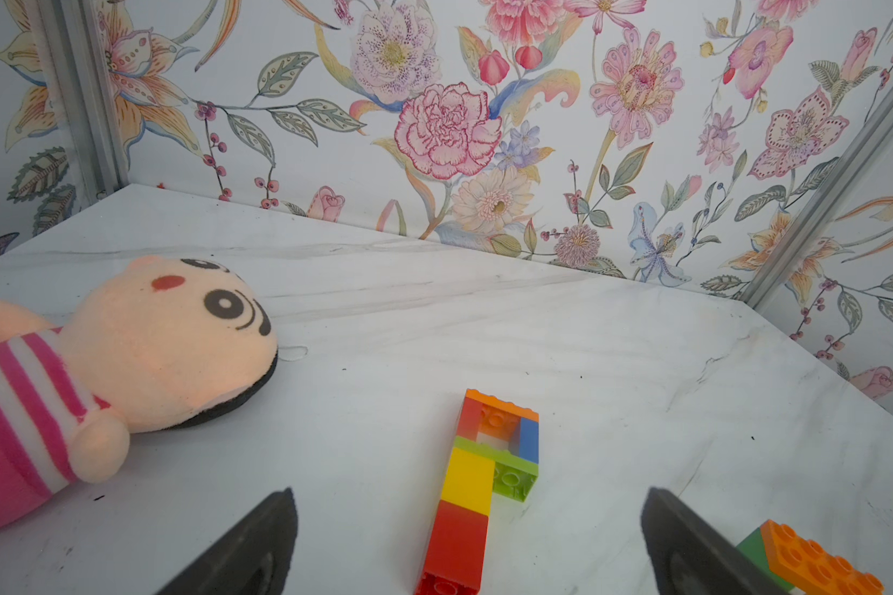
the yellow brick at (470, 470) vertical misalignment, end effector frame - Down by 0.111 metres.
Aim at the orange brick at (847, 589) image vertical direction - Down.
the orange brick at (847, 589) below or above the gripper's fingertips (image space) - Below.
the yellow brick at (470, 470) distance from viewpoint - 0.240 metres.
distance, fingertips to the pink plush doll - 0.200 metres.
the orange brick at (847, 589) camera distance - 0.213 metres.
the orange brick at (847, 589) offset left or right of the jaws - Right by 0.222 metres.
